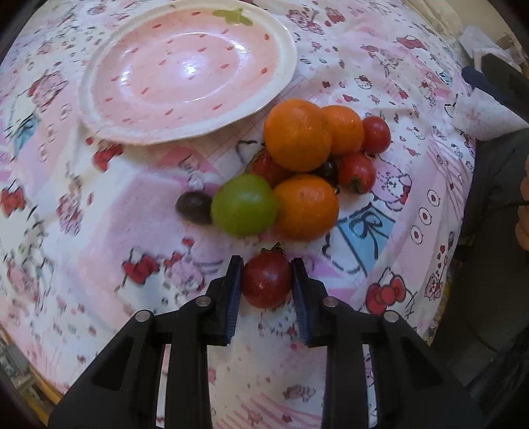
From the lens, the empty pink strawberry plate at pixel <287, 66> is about 134 mm away.
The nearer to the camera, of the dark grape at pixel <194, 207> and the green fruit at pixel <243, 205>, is the green fruit.
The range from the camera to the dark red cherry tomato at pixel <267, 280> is 98 mm.
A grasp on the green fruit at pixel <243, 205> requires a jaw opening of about 33 mm.
